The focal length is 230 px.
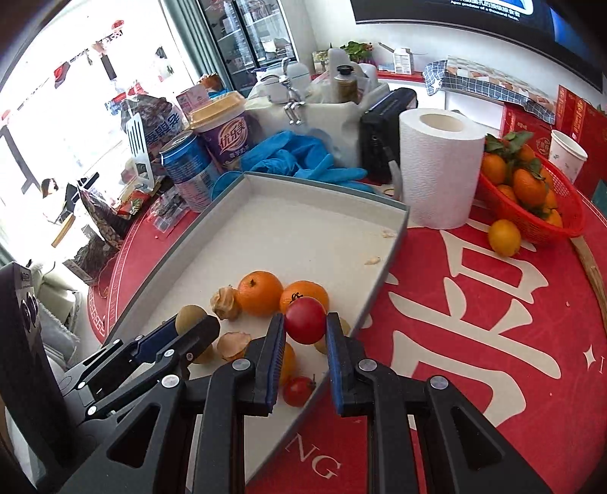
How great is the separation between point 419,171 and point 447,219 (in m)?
0.058

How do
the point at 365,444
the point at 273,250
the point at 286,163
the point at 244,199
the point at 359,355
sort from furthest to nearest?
the point at 244,199, the point at 286,163, the point at 273,250, the point at 365,444, the point at 359,355

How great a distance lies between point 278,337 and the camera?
0.100m

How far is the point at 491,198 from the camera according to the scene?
0.560 feet

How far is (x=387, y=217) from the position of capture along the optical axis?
0.207 m

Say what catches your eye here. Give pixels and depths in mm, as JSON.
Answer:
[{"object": "loose orange", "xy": [503, 238], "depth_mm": 151}, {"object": "red cherry tomato", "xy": [305, 320], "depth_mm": 114}, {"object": "paper towel roll", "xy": [436, 167], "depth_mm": 157}]

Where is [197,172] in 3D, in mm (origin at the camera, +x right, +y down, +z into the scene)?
(-138, -112, 263)

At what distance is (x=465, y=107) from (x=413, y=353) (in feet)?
5.197

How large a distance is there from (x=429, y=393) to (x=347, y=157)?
25.0cm

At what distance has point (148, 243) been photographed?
0.316 metres

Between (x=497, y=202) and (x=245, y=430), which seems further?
(x=497, y=202)

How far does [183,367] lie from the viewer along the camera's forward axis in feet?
0.349

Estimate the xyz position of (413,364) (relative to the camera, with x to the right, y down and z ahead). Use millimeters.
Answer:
(77, 75, 142)

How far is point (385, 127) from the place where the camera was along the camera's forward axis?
0.199m

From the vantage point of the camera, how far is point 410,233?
0.210 m

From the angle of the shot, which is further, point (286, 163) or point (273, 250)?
point (286, 163)

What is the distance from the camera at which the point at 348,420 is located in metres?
0.130

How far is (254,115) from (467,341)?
355mm
